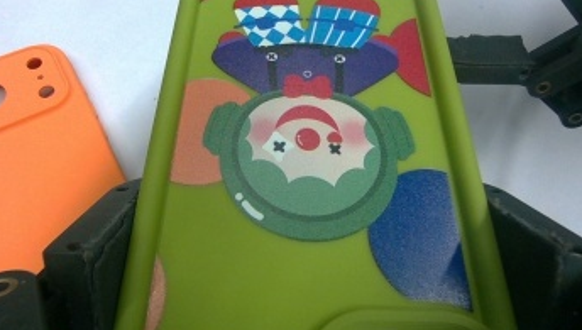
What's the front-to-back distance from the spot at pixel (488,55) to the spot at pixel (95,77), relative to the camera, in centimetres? Roughly 4.8 cm.
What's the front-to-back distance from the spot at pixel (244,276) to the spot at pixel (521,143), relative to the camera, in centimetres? Roughly 15.8 cm.
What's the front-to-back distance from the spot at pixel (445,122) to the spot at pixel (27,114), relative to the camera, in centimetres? Roughly 8.8 cm.
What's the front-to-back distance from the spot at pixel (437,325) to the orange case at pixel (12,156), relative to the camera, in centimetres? Roughly 10.0 cm.
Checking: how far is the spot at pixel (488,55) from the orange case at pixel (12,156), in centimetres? It comes to 21.4 cm.
